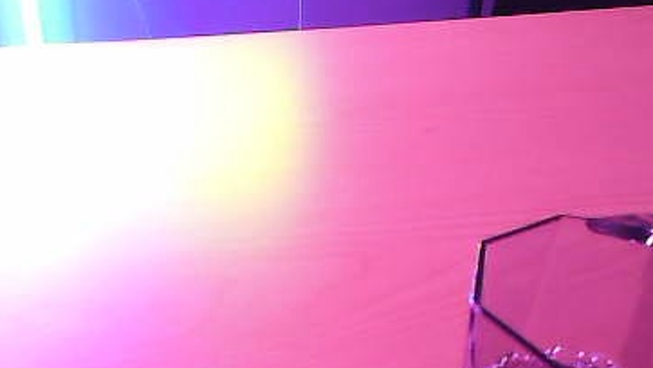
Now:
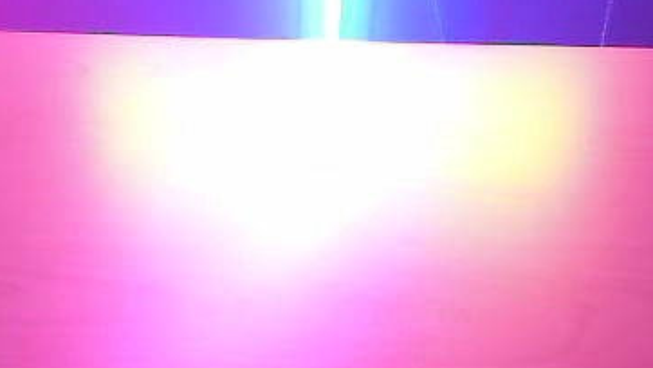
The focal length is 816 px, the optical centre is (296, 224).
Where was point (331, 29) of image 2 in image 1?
[32, 34]
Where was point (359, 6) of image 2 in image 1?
[59, 8]
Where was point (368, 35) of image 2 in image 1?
[73, 36]
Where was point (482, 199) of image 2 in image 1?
[136, 189]
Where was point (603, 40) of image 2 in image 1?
[300, 23]
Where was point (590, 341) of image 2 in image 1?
[227, 307]
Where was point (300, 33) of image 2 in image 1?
out of view
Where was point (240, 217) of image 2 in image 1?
out of view
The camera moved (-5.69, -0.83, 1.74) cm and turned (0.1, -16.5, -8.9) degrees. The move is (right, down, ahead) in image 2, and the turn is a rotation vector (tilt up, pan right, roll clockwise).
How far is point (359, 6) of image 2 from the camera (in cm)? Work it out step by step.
Match in image 1: (59, 8)
Lens distortion: small
Without the rotation = (59, 8) rotated by (-0.1, 16.5, 8.9) degrees = (334, 2)
Shift in x = 334 - 359 = -25 px
Pixels from centre = 334 - 296 = 38 px
Depth = (focal length × move right - pixels from centre × move ahead) / shift = (816 × (-5.69) - 38 × 1.74) / (-25) = (-4643.04 - 66.12) / (-25) = -4709.16 / (-25) = 188.4 cm
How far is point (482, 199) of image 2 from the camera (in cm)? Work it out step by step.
Match in image 1: (136, 189)
Lens distortion: small
Without the rotation = (136, 189) rotated by (-0.1, 16.5, 8.9) degrees = (379, 185)
Shift in x = 379 - 482 = -103 px
Pixels from centre = 379 - 296 = 83 px
Depth = (focal length × move right - pixels from centre × move ahead) / shift = (816 × (-5.69) - 83 × 1.74) / (-103) = (-4643.04 - 144.42) / (-103) = -4787.46 / (-103) = 46.5 cm
